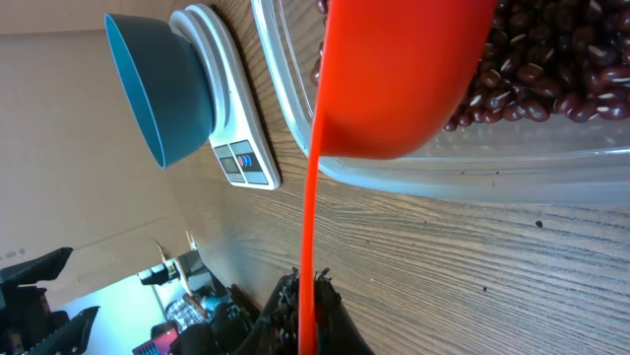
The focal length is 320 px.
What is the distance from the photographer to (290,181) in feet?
1.13

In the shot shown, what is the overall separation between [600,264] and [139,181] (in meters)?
1.16

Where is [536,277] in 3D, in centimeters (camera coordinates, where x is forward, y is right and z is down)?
(15.6, 11.1, 5.0)

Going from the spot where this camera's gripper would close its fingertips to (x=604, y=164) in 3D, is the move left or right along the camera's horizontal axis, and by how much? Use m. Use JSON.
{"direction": "right", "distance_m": 0.061}

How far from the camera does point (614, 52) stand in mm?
82

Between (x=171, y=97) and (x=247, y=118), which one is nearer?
(x=171, y=97)

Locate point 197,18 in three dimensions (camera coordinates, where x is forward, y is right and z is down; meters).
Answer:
(0.328, -0.119, -0.163)

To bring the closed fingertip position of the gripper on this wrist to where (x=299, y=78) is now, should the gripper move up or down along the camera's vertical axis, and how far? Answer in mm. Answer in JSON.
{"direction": "up", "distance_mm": 81}

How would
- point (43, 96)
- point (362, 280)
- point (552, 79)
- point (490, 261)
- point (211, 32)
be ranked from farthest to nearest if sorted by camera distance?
point (43, 96) → point (211, 32) → point (362, 280) → point (490, 261) → point (552, 79)

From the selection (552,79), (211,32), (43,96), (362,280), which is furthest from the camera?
(43,96)

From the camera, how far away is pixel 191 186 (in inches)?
32.79

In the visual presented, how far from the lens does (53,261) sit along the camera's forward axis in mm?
437

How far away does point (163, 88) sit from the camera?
0.954ft

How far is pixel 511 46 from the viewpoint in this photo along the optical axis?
109 millimetres

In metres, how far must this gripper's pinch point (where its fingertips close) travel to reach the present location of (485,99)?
0.09

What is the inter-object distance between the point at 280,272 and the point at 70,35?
3.248 feet

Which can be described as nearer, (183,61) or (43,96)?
(183,61)

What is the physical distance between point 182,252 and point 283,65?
1.15 metres

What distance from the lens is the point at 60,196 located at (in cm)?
94.2

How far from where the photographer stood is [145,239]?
107.7 centimetres

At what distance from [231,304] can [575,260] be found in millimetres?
696

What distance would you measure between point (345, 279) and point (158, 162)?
26.3cm

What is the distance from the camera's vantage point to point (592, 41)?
8.6 cm

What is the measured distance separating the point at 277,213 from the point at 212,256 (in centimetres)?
62.1

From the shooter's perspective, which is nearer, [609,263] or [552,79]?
[552,79]

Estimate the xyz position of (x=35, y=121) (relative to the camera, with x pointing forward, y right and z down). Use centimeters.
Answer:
(90.6, -79.2, -15.6)

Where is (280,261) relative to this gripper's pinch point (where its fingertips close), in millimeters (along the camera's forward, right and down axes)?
(363, -46, 88)
